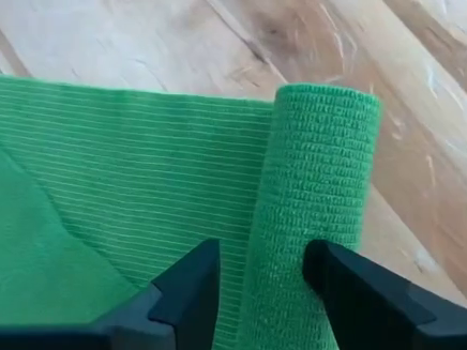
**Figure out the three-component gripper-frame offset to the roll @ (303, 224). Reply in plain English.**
Go 0.008 m right, 0.011 m up and 0.003 m back.

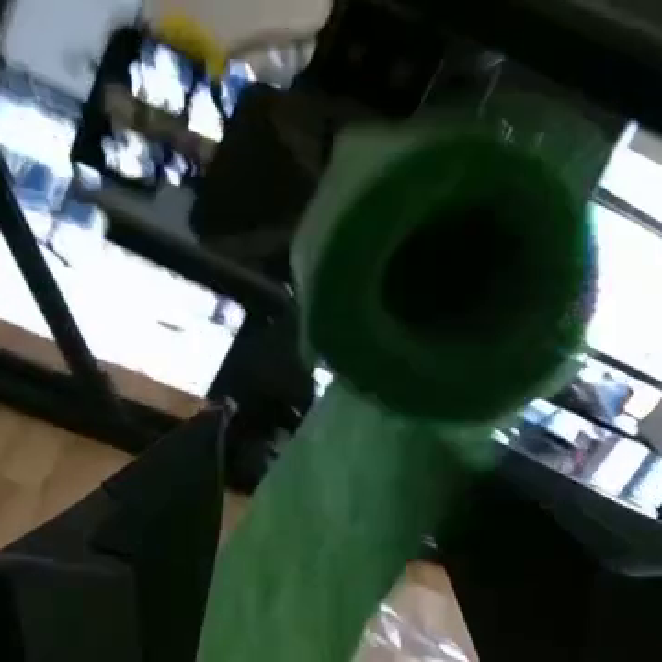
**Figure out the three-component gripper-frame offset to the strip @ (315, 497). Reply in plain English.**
Go 0.003 m left, 0.002 m down and 0.017 m back.

